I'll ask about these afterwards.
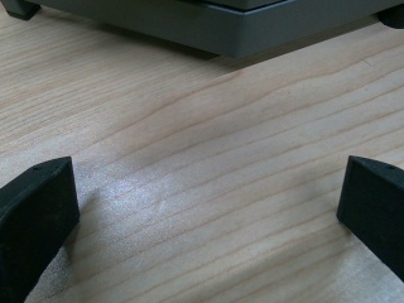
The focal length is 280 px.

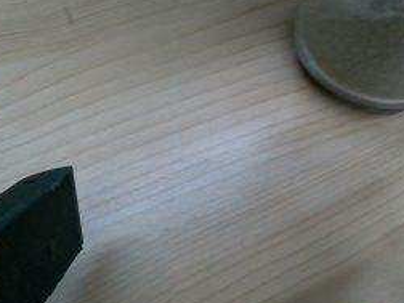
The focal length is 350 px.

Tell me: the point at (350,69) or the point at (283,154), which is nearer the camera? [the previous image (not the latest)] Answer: the point at (283,154)
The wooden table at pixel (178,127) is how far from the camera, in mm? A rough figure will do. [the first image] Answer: 157 millimetres
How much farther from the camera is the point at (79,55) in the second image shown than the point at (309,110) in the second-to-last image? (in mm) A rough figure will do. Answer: 60 millimetres
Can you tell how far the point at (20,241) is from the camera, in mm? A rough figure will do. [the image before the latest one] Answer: 68 millimetres
